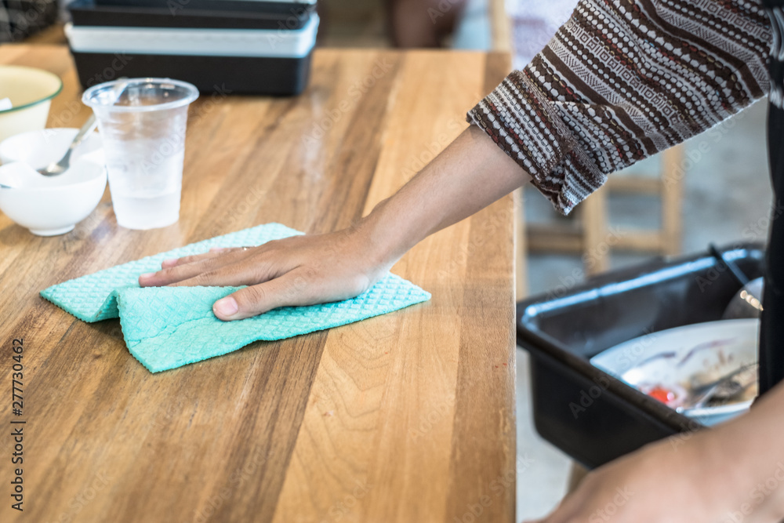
the plastic cup @ column 143, row 146 overall length (m) ... 0.13
length of the mint green cleaning cloth @ column 191, row 308 (m) ... 0.29
depth at the mint green cleaning cloth @ column 191, row 308 (m) ... 0.90
farther from camera (the dirty plate in tub @ column 687, row 365 vs the plastic cup @ column 143, row 146) ... dirty plate in tub
